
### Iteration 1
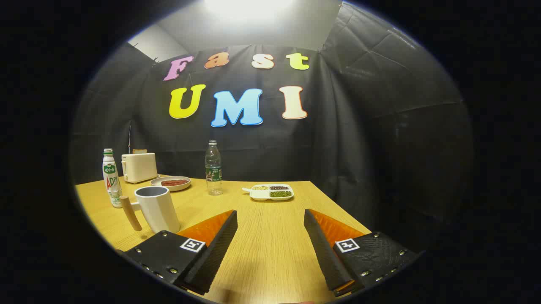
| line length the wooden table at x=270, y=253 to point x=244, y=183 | 20.7 in |
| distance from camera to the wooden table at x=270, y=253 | 7.1 in |
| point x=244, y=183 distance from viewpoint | 26.9 in |
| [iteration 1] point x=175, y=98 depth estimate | 30.5 in |

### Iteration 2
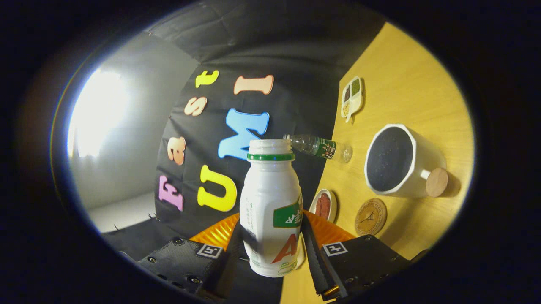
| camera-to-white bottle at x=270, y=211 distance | 3.7 in |
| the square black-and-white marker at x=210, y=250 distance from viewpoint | 2.3 in |
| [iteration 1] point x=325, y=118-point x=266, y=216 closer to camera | point x=266, y=216 |
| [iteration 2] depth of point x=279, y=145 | 3.9 in |

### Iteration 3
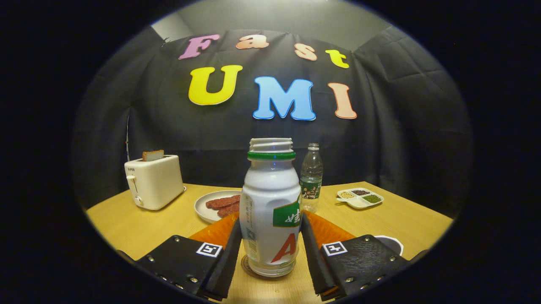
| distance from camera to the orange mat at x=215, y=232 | 3.5 in |
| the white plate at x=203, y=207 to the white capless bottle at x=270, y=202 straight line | 12.7 in |
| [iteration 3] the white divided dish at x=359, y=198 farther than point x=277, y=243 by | 12.2 in |
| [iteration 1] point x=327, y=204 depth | 15.7 in |
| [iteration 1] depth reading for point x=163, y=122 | 30.2 in |
